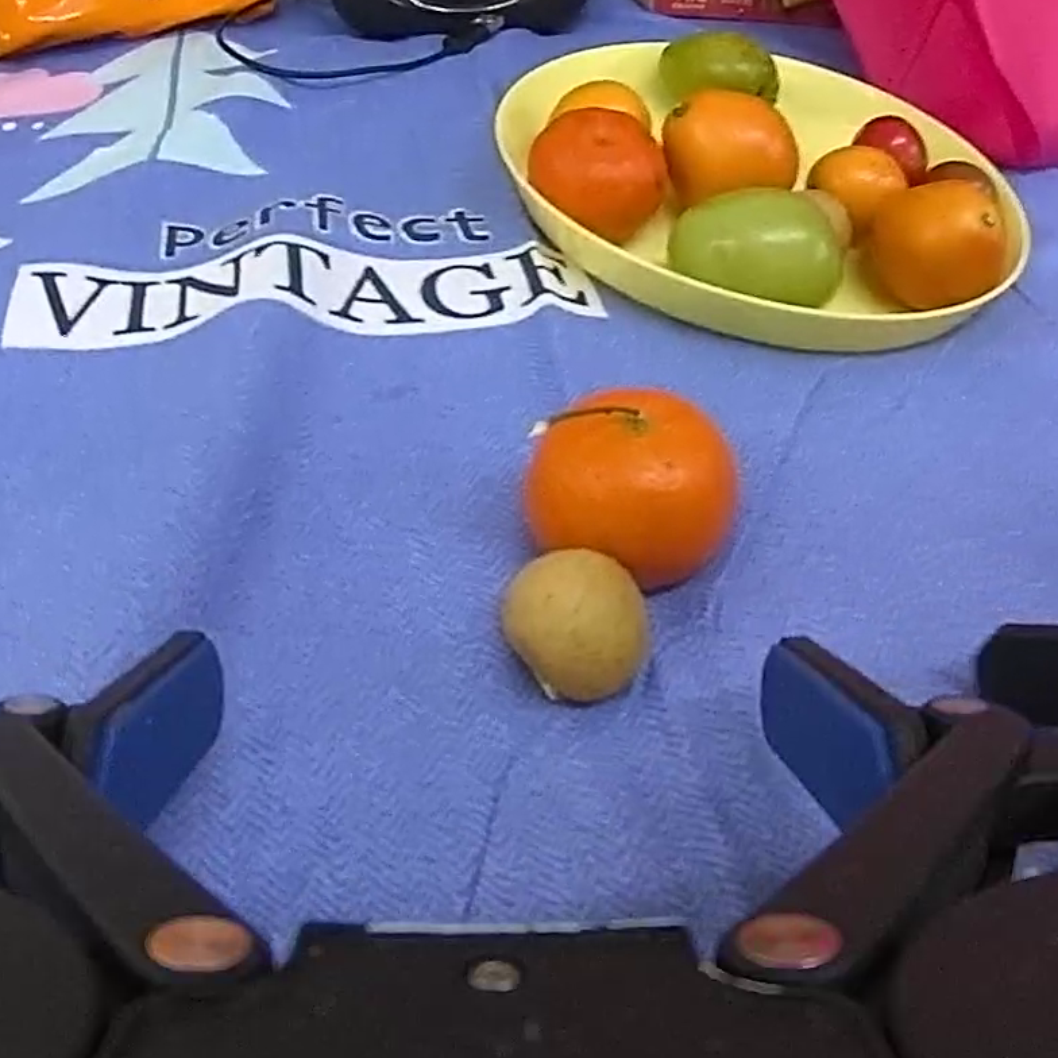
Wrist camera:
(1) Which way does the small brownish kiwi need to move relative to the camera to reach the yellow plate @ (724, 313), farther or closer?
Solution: farther
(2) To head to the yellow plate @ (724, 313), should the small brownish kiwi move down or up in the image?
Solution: up
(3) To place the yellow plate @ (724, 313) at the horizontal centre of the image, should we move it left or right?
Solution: left
